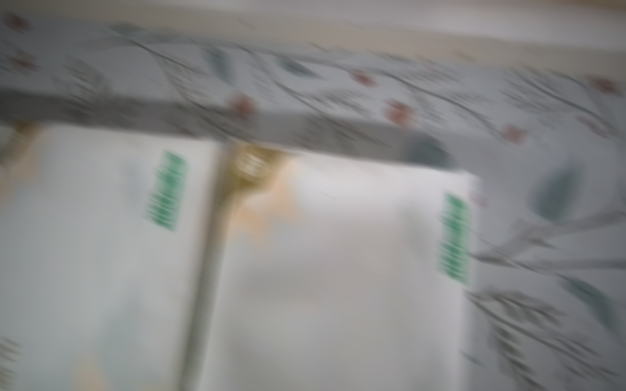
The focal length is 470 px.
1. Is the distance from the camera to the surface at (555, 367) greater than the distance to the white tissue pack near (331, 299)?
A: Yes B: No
A
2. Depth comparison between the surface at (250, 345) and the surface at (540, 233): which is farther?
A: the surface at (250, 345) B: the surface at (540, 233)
B
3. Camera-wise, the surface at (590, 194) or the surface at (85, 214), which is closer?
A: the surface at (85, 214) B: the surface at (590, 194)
A
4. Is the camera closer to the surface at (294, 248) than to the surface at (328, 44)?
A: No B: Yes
B
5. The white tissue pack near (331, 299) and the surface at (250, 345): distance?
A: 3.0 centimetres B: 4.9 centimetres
A
